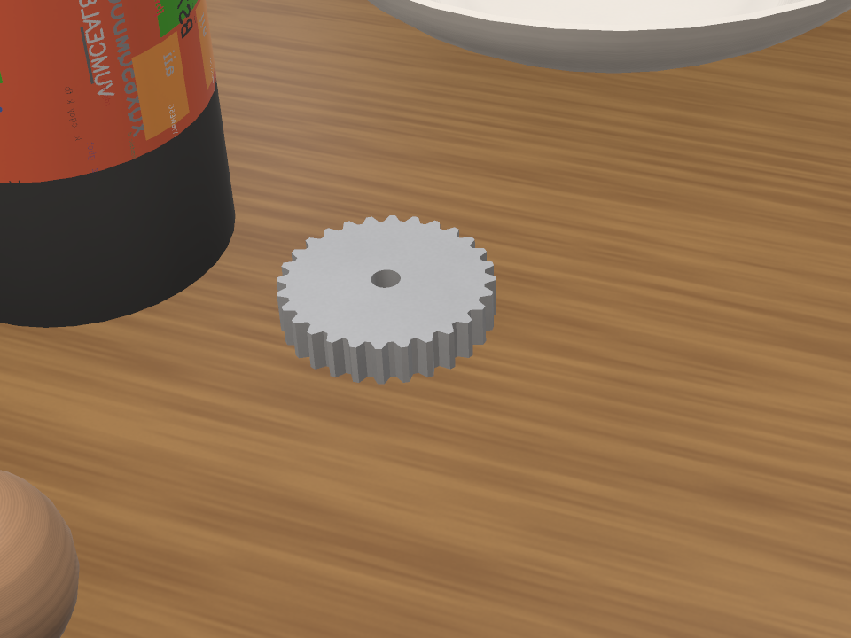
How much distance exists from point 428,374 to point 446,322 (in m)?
0.012

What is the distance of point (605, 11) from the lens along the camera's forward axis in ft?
1.530

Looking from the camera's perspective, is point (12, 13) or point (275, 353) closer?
point (12, 13)

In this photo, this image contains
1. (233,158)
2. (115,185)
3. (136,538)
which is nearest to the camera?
(136,538)

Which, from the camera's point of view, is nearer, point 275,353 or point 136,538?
point 136,538

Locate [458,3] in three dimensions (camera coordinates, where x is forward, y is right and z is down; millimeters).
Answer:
(473, 10, -94)

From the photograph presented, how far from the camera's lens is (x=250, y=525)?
1.036 ft

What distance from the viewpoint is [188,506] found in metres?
0.321

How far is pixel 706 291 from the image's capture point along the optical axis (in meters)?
0.368

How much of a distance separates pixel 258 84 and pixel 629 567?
8.02 inches

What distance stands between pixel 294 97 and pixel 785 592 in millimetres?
211

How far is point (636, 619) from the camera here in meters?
0.293

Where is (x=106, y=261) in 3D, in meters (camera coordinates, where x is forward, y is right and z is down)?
(0.359, -0.072, -0.013)

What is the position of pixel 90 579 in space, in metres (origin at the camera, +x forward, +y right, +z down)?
(0.306, -0.064, 0.050)

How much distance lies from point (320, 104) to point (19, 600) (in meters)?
0.207

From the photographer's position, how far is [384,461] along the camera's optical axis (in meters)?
0.328

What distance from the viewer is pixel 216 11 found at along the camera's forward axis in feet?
1.590

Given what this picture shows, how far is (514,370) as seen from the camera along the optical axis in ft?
1.145

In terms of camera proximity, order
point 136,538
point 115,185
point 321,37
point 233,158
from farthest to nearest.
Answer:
point 321,37
point 233,158
point 115,185
point 136,538

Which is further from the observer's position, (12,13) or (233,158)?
(233,158)

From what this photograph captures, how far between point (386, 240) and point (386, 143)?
0.058 meters

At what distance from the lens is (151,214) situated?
1.176 feet

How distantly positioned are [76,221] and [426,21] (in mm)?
112
